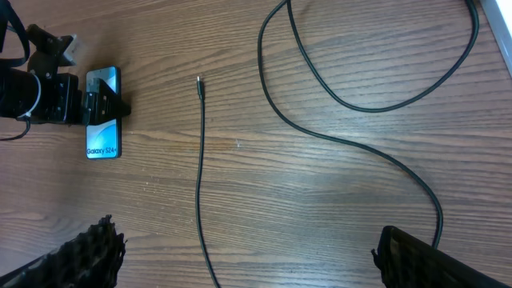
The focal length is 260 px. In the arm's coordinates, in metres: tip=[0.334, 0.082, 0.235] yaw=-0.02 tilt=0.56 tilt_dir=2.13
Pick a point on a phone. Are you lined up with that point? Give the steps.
Phone: at (104, 133)
Where the gripper would land: (317, 176)
Gap right in the image ~ -0.352 m
Gap up in the image ~ 0.060 m
Image right, in the arm's axes = (cos(yaw), sin(yaw)) = (cos(-0.02), sin(-0.02)) = (1.000, -0.020)
Image up, in the arm's axes = (-sin(yaw), cos(yaw)) = (0.020, 1.000)
Move = gap right * image right + gap up * image up = -0.352 * (1.000, -0.020) + 0.060 * (0.020, 1.000) = (-0.351, 0.067) m
Target = tip + move = (0.334, 0.082) + (-0.351, 0.067) = (-0.017, 0.149) m
Length of the move = sqrt((-0.351)**2 + 0.067**2) = 0.357 m
Lined up (within 0.02 m)? 0.357 >= 0.02, so no
